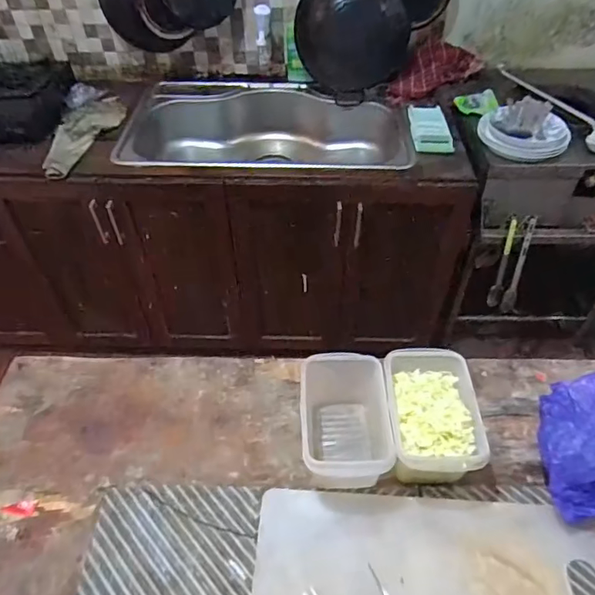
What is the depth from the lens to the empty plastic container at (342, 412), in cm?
62.8
